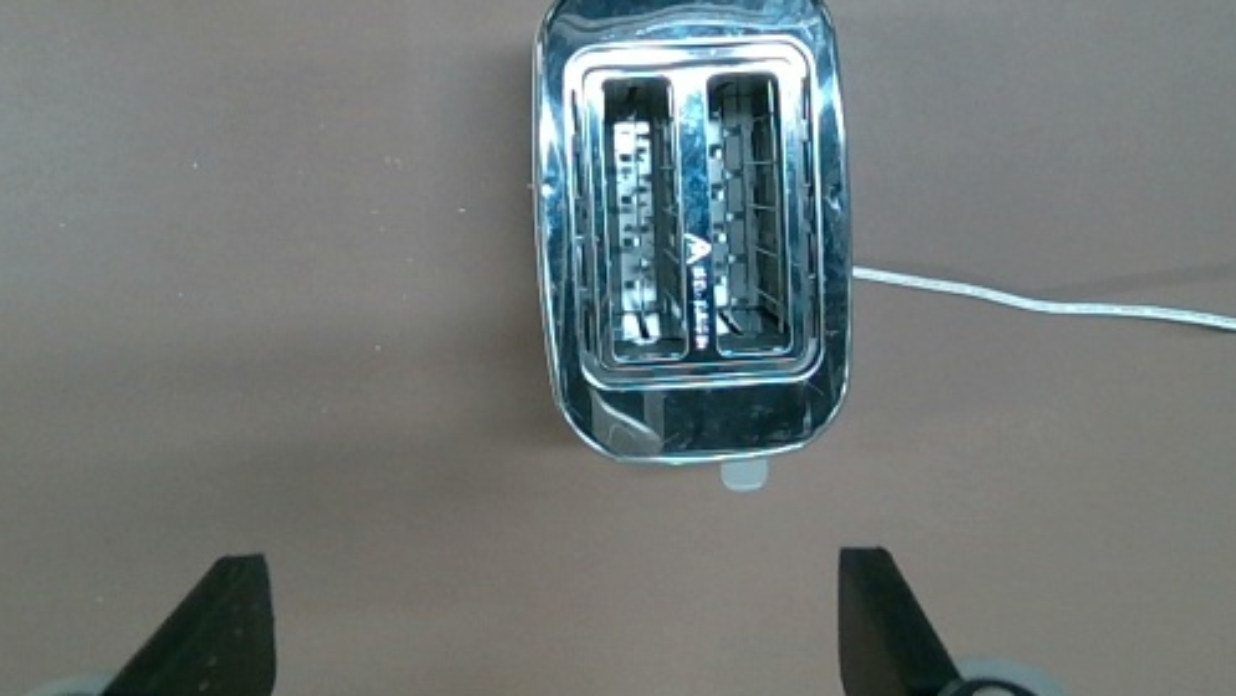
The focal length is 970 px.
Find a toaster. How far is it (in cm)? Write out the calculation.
Position in the image: (690, 217)
Opposite edges: (535, 219), (848, 206)
Size in the image = √((848 − 535)² + (219 − 206)²) = 313 px
Real size ≈ 15.5 cm
Distance = focal length × real size / size in the image = 970 × 15.5 / 313 = 48.0 cm
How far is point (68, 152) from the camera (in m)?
0.64
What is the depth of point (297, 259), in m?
0.65
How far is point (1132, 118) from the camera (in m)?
0.66
